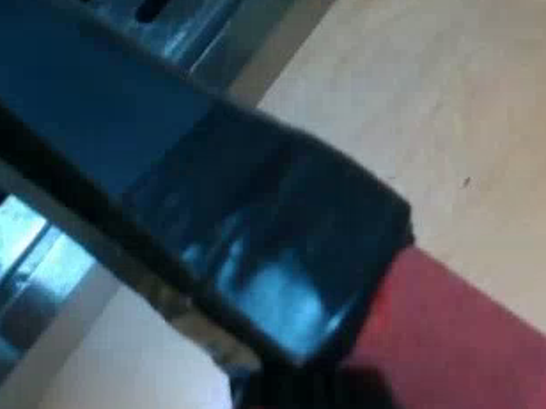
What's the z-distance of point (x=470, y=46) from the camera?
Estimated at 351 mm.

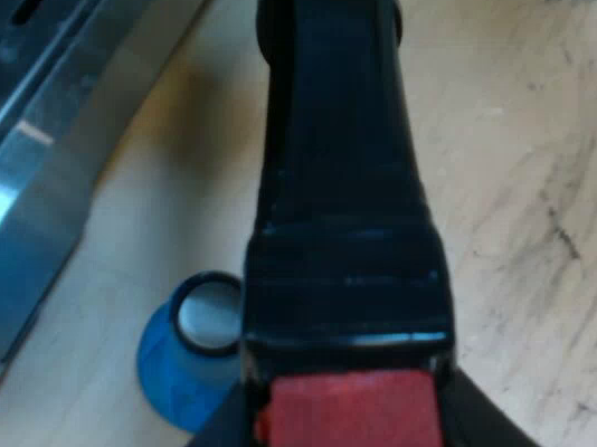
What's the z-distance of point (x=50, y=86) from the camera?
Estimated at 210 mm.

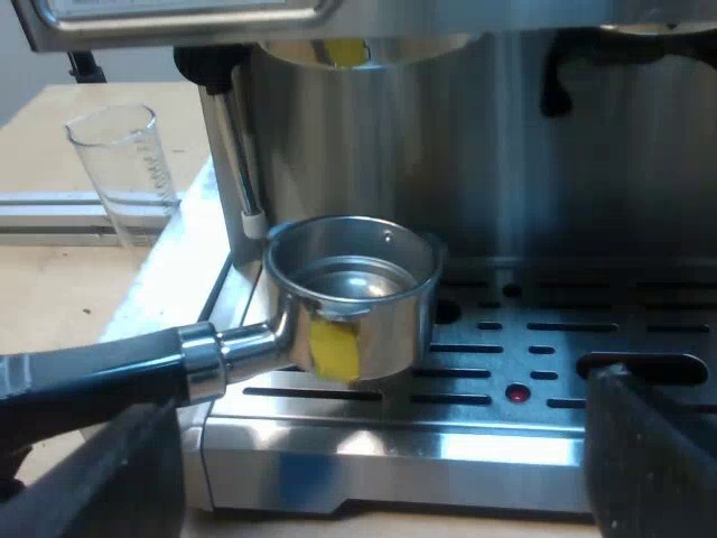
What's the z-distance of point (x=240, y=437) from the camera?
Estimated at 304 mm.

